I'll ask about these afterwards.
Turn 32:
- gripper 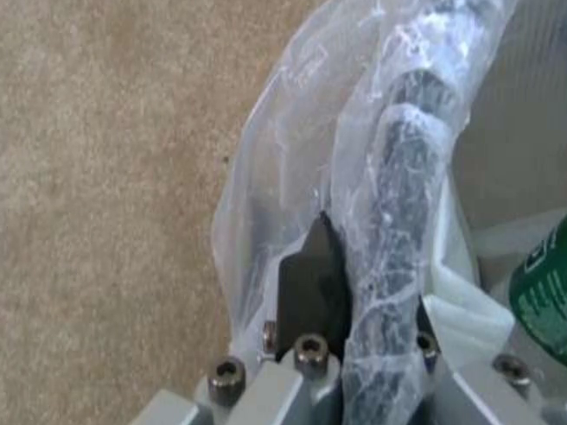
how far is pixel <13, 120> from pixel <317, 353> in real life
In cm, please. That's roughly 44.4 centimeters.
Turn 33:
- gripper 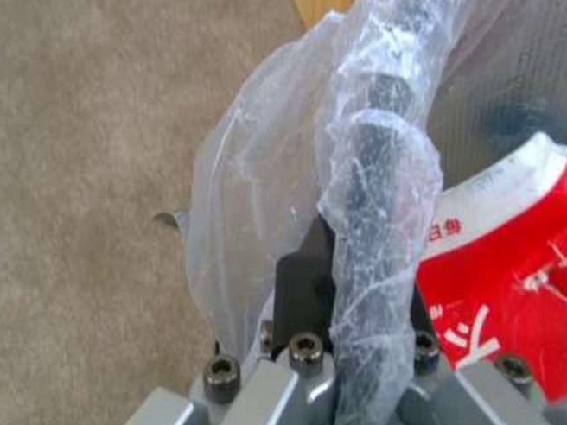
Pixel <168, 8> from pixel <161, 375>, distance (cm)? Estimated: 43.9 centimeters.
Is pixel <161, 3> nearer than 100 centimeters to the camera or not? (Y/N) Y.
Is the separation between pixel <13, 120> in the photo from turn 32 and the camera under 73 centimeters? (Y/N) Y.
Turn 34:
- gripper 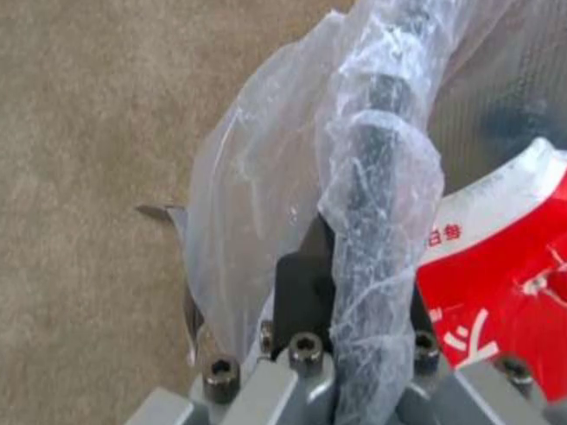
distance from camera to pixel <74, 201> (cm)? About 47.0 centimeters from the camera.
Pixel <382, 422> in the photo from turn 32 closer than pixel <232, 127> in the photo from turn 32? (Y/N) Y.
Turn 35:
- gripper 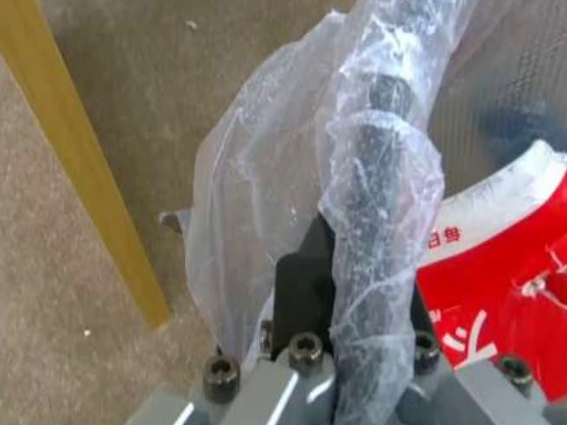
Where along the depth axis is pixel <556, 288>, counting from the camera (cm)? Pixel <556, 288> sits about 16.9 centimeters away.
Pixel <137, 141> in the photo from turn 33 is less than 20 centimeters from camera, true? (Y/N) N.
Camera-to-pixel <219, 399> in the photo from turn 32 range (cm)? The camera is 9.1 centimeters from pixel <219, 399> in the photo from turn 32.
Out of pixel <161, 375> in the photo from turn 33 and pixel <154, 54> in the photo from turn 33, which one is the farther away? Pixel <154, 54> in the photo from turn 33 is more distant.
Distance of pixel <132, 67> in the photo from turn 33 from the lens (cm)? Roughly 61.8 centimeters from the viewpoint.
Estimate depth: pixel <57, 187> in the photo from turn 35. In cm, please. I'd estimate 50.0 centimeters.
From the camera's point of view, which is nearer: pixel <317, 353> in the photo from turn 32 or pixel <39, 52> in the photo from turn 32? Pixel <317, 353> in the photo from turn 32 sits closer.
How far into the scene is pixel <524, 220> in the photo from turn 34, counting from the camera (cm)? Its depth is about 16.9 centimeters.
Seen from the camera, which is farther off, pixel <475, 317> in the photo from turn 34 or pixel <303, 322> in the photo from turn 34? That's pixel <475, 317> in the photo from turn 34.
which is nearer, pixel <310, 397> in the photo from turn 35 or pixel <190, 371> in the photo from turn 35 Should be pixel <310, 397> in the photo from turn 35.
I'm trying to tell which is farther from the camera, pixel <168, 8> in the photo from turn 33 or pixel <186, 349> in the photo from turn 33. Pixel <168, 8> in the photo from turn 33, it's more distant.
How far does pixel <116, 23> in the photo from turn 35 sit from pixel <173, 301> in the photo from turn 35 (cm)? Roughly 33.6 centimeters.
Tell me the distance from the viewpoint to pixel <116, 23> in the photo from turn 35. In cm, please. I'd say 60.4 centimeters.
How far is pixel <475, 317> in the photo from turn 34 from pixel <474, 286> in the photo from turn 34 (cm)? Roughly 1.0 centimeters in a straight line.
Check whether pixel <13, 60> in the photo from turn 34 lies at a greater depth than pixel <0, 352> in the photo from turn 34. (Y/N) Y.
